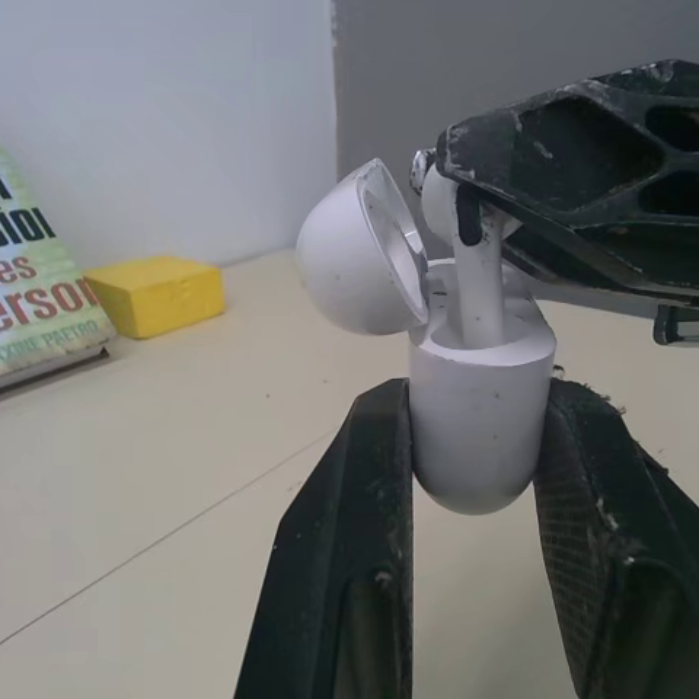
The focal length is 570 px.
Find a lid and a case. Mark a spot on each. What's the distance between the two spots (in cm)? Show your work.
Lid: pixel (360, 248), depth ~ 7.2 cm
Case: pixel (478, 423), depth ~ 7.7 cm
Difference across the image ~ 2.7 cm
Depth difference = 7.7 - 7.2 = 0.5 cm
Distance = sqrt(difference across the image**2 + depth difference**2) = sqrt(2.7**2 + 0.5**2) = 2.7 cm
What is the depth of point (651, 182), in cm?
6.3
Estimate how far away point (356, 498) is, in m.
0.07
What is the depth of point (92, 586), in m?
0.25
